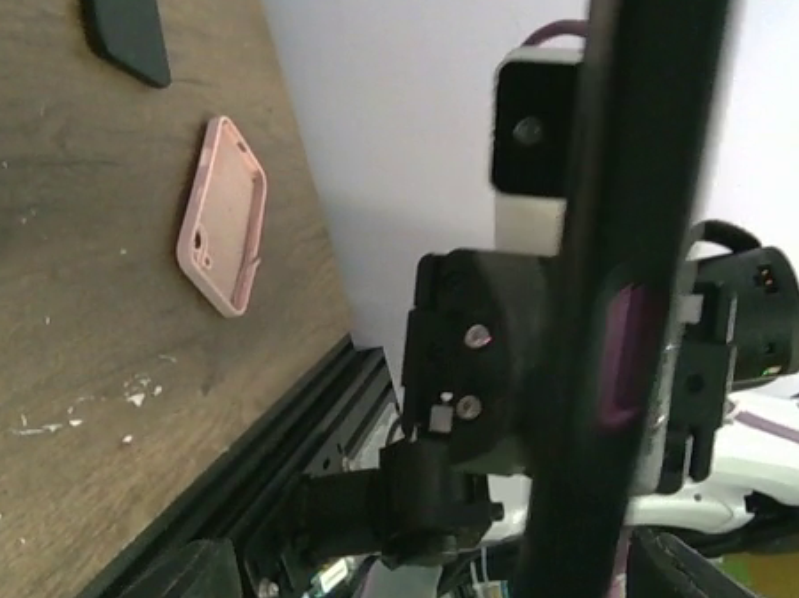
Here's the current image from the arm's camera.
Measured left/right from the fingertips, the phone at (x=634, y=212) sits 2.2 centimeters to the right.
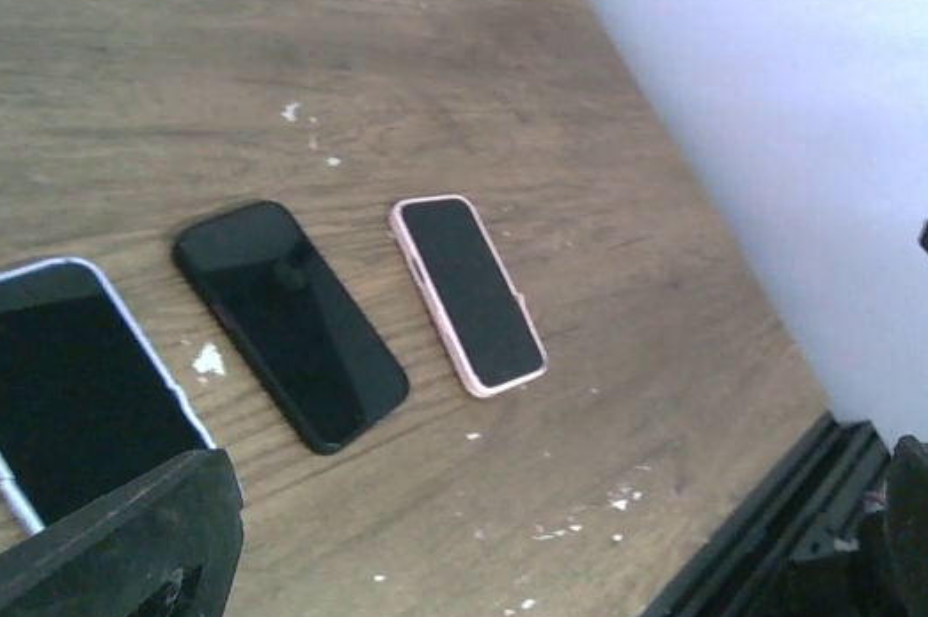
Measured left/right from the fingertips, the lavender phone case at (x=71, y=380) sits 22.1 centimeters to the left.
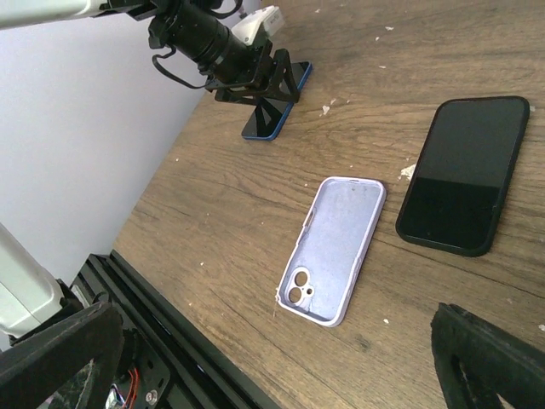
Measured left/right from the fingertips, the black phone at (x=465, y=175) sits 16.3 centimeters to the right.
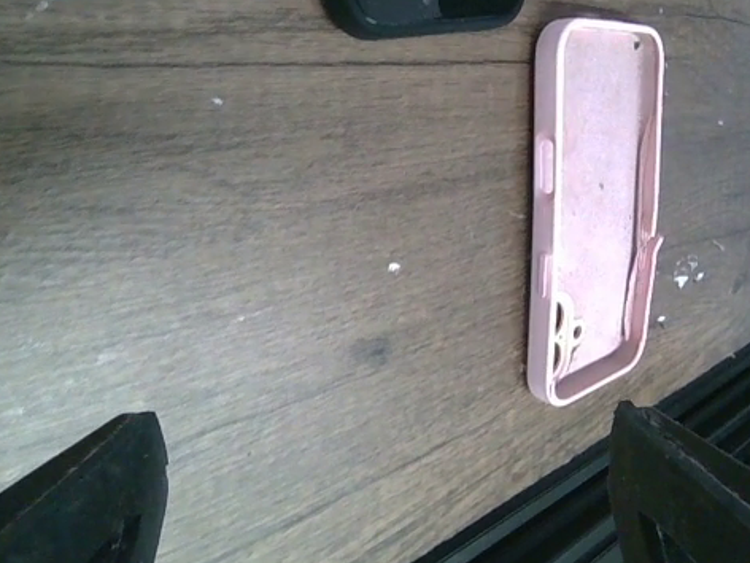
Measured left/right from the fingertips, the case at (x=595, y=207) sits 8.8 centimeters to the right.
